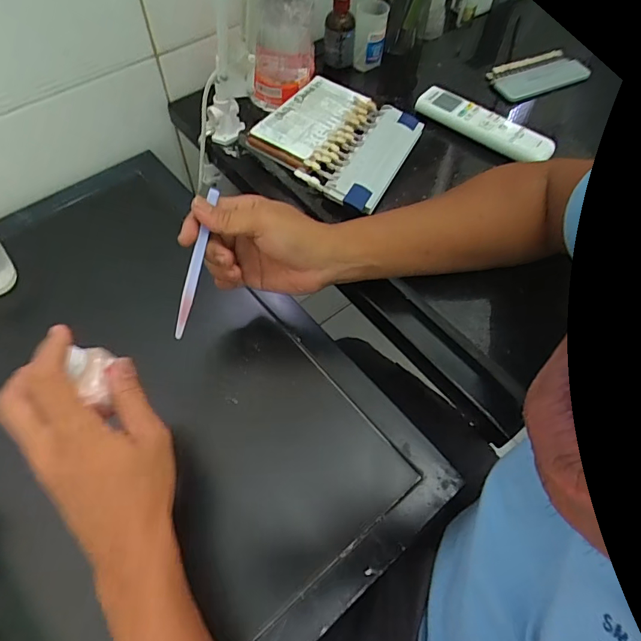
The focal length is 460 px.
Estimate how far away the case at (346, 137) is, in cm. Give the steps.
Edges: (254, 124), (379, 203)
True span parallel to the image plane ≈ 18.0 cm
Span in the image = sqrt((379 - 254)^2 + (203 - 124)^2) = 148 px
Distance from the camera = focal length * true span / span in the image = 460 * 18.0 / 148 = 55.9 cm
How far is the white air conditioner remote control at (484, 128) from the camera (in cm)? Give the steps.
Edges: (419, 97), (550, 158)
True span parallel to the image plane ≈ 18.4 cm
Span in the image = sqrt((550 - 419)^2 + (158 - 97)^2) = 145 px
Distance from the camera = focal length * true span / span in the image = 460 * 18.4 / 145 = 58.4 cm
